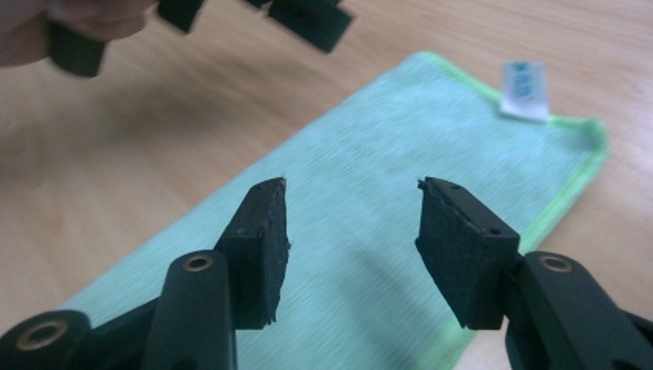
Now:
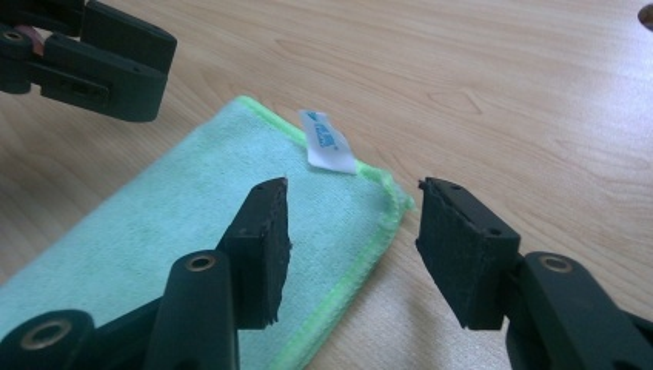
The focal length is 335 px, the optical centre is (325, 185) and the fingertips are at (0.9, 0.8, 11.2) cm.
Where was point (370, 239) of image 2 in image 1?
[573, 178]
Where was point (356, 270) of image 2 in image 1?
[553, 209]
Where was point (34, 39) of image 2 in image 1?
out of view
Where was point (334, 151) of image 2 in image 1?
[529, 101]
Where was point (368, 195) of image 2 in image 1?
[565, 140]
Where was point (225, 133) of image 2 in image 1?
[412, 80]
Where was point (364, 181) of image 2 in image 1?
[559, 129]
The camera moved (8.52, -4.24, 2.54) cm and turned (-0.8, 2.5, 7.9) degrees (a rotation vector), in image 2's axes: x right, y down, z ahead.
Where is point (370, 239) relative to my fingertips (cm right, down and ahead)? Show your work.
Same point in image 1: (573, 178)
Lens distortion: small
With the camera's turn undone = (573, 178) rotated by (0.8, -2.5, -7.9) degrees = (548, 142)
Disparity in x = 548 - 370 = 178 px
Pixels from centre = 548 - 325 = 223 px
Depth = (focal length * move right - pixels from centre * move ahead) / disparity = (335 * 8.52 - 223 * 2.54) / 178 = (2854.2 - 566.42) / 178 = 2287.78 / 178 = 12.9 cm
Right of the camera = (x - centre x) * depth / focal length = (370 - 325) * 12.9 / 335 = 1.7 cm
Down from the camera = (y - centre y) * depth / focal length = (239 - 185) * 12.9 / 335 = 2.1 cm
Offset = (right, down, depth) - fingertips = (1.7, 2.1, 12.9) - (0.9, 0.8, 11.2) = (0.8, 1.3, 1.7) cm
Is that point where the fingertips would close? maybe
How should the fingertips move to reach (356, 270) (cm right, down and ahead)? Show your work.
Same point in image 1: (553, 209)
Lens distortion: small
With the camera's turn undone = (553, 209) rotated by (0.8, -2.5, -7.9) degrees = (533, 174)
Disparity in x = 533 - 356 = 177 px
Pixels from centre = 533 - 325 = 208 px
Depth = (focal length * move right - pixels from centre * move ahead) / disparity = (335 * 8.52 - 208 * 2.54) / 177 = (2854.2 - 528.32) / 177 = 2325.88 / 177 = 13.1 cm
Right of the camera = (x - centre x) * depth / focal length = (356 - 325) * 13.1 / 335 = 1.2 cm
Down from the camera = (y - centre y) * depth / focal length = (270 - 185) * 13.1 / 335 = 3.3 cm
Offset = (right, down, depth) - fingertips = (1.2, 3.3, 13.1) - (0.9, 0.8, 11.2) = (0.3, 2.5, 1.9) cm
Is that point where the fingertips would close? no
